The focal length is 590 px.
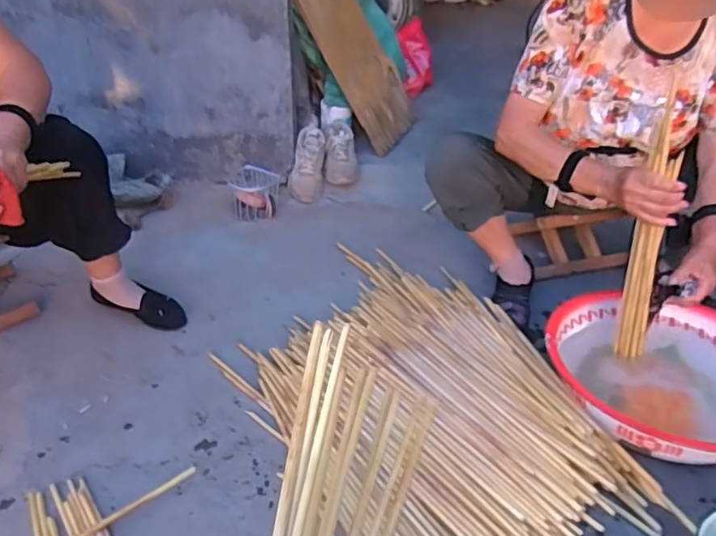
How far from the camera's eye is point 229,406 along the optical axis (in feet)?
3.513

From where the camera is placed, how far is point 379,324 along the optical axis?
1153mm

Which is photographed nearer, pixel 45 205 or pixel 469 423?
pixel 469 423

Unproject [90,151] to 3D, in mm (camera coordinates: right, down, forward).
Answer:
(-468, -205, 989)

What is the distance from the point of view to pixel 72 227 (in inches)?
40.71

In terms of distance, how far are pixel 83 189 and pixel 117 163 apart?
0.641m

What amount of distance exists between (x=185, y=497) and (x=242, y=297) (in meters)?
0.504

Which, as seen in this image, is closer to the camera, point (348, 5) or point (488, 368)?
point (488, 368)

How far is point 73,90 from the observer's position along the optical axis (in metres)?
1.544

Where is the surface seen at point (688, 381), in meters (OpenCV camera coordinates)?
(0.570, 0.201, 1.101)

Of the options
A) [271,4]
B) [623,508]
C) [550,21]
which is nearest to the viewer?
[623,508]

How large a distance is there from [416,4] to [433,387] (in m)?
1.774

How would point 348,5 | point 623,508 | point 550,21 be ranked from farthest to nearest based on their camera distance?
point 348,5, point 550,21, point 623,508

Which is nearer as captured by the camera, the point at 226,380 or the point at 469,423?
the point at 469,423

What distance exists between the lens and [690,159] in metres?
1.166

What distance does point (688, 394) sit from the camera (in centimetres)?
108.7

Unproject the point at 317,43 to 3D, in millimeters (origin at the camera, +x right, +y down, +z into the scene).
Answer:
(-116, -611, 1623)

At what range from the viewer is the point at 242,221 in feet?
5.192

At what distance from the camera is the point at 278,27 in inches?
58.52

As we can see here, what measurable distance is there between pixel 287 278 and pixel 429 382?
493mm

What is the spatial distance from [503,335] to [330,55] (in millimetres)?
947

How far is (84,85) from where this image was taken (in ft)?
5.059

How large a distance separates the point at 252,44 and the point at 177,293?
2.220 feet
